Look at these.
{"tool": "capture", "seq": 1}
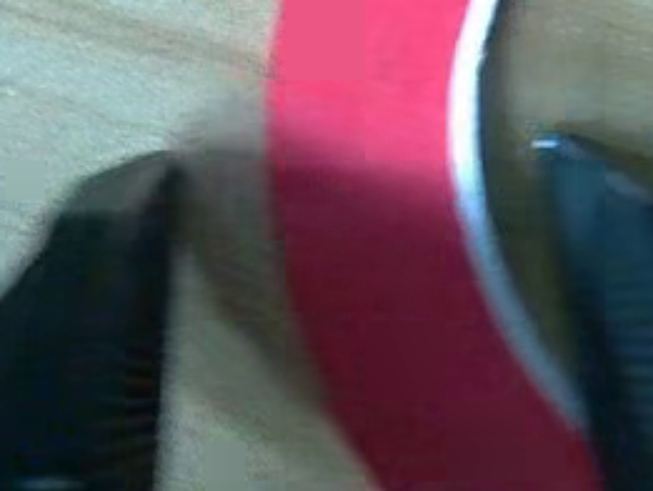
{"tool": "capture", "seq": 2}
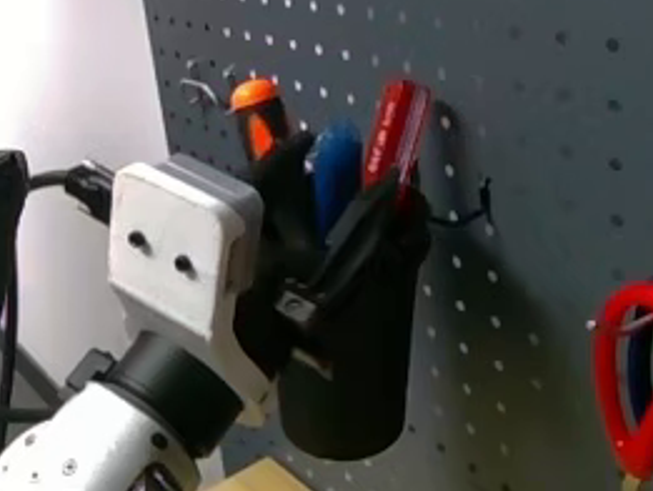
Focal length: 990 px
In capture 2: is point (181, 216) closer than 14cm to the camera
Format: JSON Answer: {"value": false}
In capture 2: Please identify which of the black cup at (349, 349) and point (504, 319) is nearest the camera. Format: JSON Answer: {"value": "black cup at (349, 349)"}
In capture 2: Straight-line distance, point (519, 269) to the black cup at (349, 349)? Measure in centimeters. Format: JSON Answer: {"value_cm": 9.5}
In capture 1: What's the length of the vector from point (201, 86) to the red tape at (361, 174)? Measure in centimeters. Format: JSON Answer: {"value_cm": 2.0}
